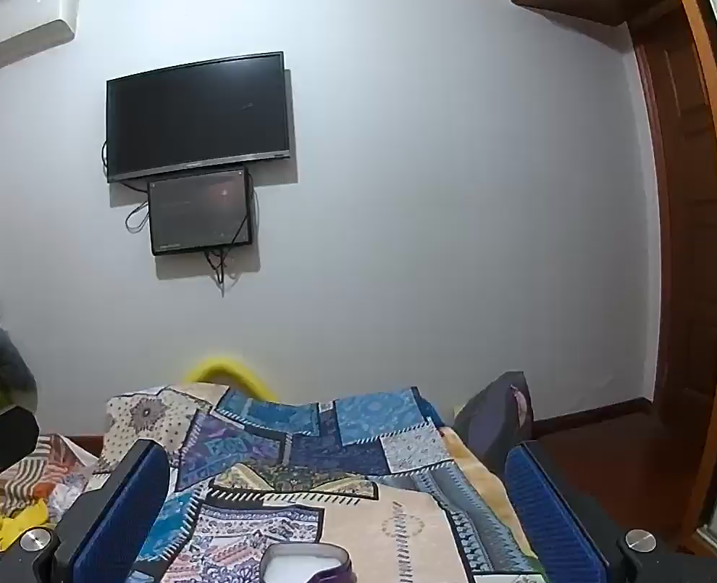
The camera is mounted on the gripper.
In the actual world, pixel (x=586, y=437) is how far from pixel (x=332, y=526), in metres? No need to be exact.
1.8

Tell me the distance from the viewpoint to pixel (x=263, y=159). Answer in metres. No need to be exact.
1.6

Looking at this photo, is pixel (x=332, y=526) farther from the camera than pixel (x=586, y=437)? Answer yes or no.
no

